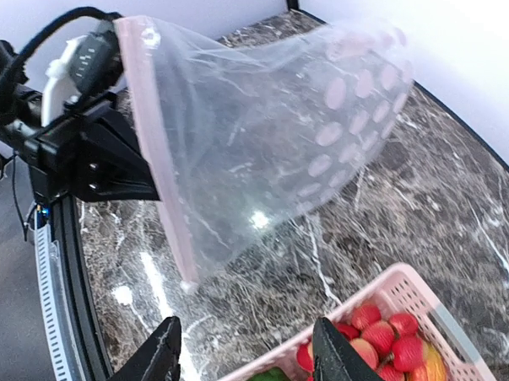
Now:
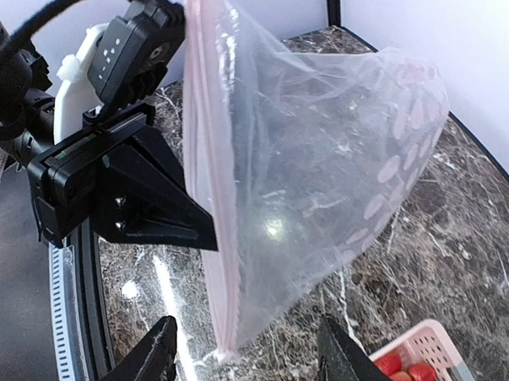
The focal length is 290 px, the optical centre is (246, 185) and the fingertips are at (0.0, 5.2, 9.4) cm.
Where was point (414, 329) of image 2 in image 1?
[385, 273]
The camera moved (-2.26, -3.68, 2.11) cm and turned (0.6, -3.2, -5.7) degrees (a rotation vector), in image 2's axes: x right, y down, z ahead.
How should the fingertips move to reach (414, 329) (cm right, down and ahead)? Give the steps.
Same point in image 1: (385, 273)
Lens distortion: too large to triangulate
Depth by eye ≈ 23.0 cm
Right of the camera ≈ 16.7 cm
Down from the camera ≈ 14.3 cm
Offset = (right, down, depth) - fingertips = (16.7, 14.3, 23.0) - (0.0, 5.2, 9.4) = (16.7, 9.1, 13.6) cm
Would closing now pinch that exact spot? no
